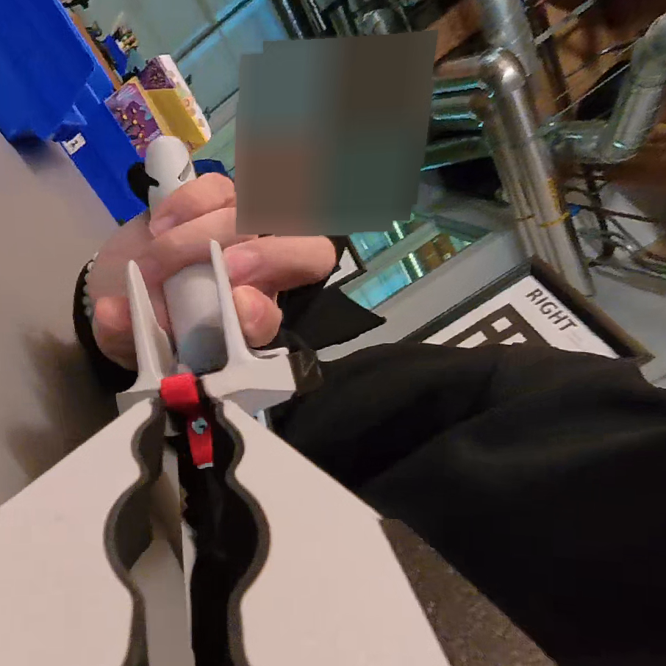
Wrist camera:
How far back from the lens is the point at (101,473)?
approximately 9.7 centimetres
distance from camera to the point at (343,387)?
approximately 49.3 centimetres
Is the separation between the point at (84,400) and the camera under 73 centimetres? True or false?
true
